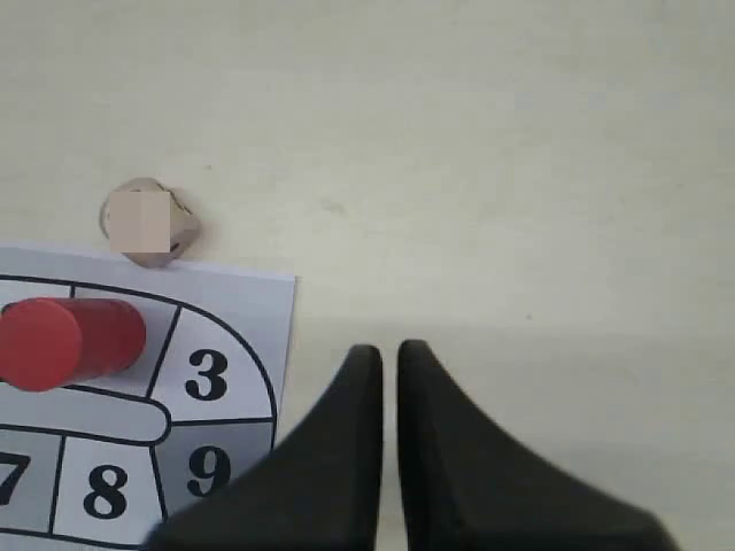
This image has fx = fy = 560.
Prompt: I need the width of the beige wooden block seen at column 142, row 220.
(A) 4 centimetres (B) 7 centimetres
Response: (A) 4 centimetres

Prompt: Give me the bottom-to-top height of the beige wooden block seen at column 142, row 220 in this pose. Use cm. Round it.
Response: 3 centimetres

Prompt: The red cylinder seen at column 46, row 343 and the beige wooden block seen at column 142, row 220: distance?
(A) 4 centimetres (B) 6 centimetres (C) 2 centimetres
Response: (B) 6 centimetres

